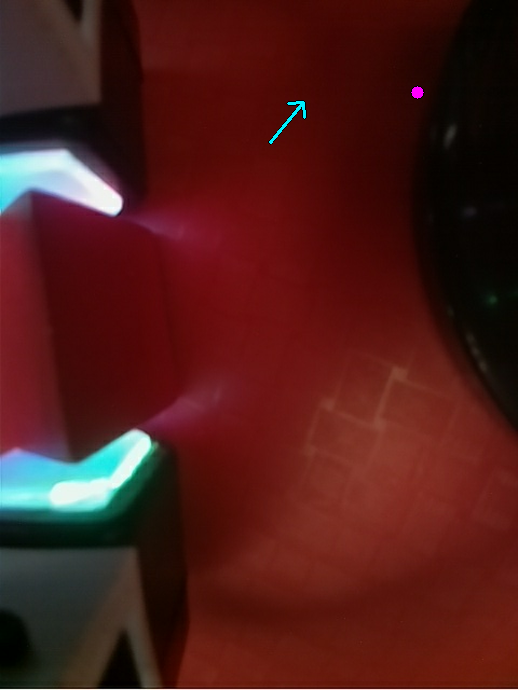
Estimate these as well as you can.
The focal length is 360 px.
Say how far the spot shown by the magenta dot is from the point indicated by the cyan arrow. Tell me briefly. Estimated: 1.7 centimeters.
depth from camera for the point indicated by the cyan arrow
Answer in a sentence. Its depth is about 5.5 centimeters.
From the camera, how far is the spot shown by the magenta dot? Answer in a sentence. The depth is 5.1 centimeters.
